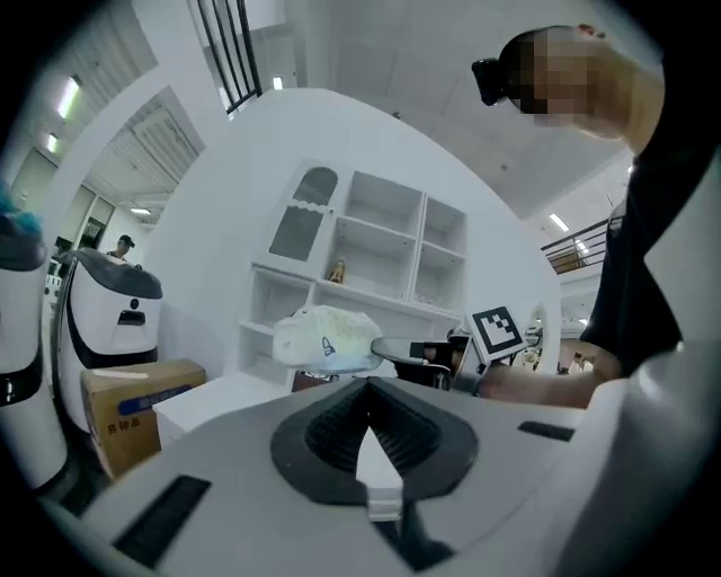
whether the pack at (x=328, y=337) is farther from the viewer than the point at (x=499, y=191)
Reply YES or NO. NO
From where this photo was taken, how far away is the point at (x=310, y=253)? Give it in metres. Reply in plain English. The camera sees the point at (x=310, y=253) at a depth of 0.683 metres.
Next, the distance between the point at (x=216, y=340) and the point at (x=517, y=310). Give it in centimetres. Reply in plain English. The straight-line distance between the point at (x=216, y=340) and the point at (x=517, y=310) is 210.0 centimetres.
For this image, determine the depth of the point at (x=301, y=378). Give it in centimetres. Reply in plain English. The camera sees the point at (x=301, y=378) at a depth of 67.2 centimetres.
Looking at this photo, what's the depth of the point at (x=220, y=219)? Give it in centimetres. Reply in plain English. The camera is separated from the point at (x=220, y=219) by 90.5 centimetres.
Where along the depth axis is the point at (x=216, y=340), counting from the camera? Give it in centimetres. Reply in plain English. Seen from the camera, the point at (x=216, y=340) lies at a depth of 78.2 centimetres.
